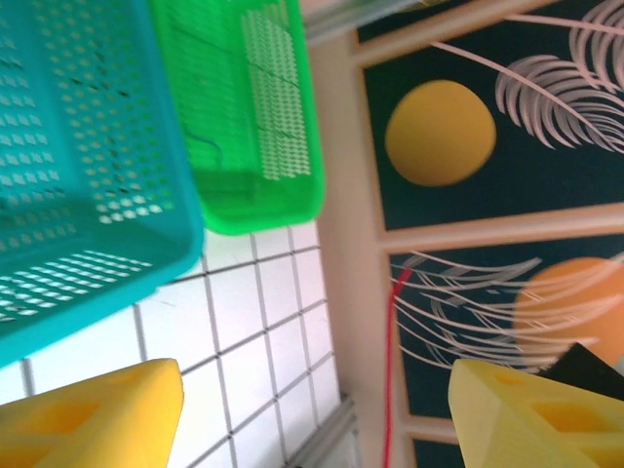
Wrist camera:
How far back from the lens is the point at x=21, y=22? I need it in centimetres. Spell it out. Thirty-one centimetres
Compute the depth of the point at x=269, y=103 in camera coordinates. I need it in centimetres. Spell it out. Fifty-five centimetres
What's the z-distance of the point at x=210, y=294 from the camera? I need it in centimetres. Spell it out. Forty-seven centimetres
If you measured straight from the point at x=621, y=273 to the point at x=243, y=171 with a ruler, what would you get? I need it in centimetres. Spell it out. Fifty-six centimetres
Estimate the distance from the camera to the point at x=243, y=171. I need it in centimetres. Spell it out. Fifty-four centimetres
